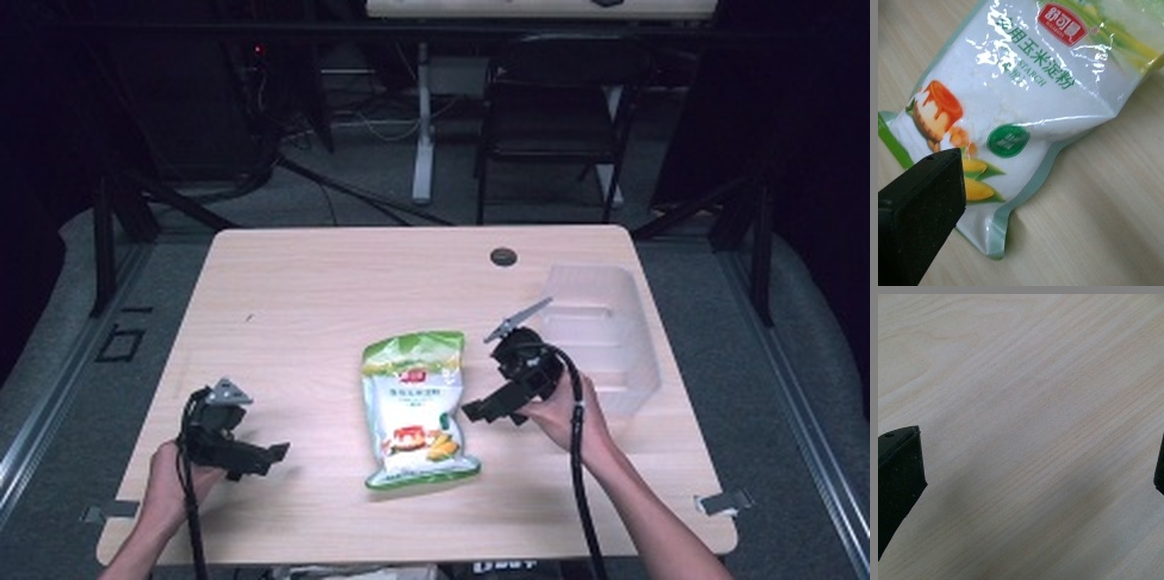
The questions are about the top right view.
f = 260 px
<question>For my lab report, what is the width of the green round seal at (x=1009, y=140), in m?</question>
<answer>0.023 m.</answer>
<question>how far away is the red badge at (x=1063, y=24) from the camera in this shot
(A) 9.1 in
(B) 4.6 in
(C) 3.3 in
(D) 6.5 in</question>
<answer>D</answer>
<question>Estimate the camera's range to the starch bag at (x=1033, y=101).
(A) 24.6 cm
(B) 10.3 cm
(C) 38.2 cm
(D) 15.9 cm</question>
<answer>D</answer>
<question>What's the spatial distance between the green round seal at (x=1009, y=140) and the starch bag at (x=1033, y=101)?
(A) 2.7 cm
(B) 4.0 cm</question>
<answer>A</answer>
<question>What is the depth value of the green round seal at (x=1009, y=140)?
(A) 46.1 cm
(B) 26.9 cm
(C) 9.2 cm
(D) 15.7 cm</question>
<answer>D</answer>
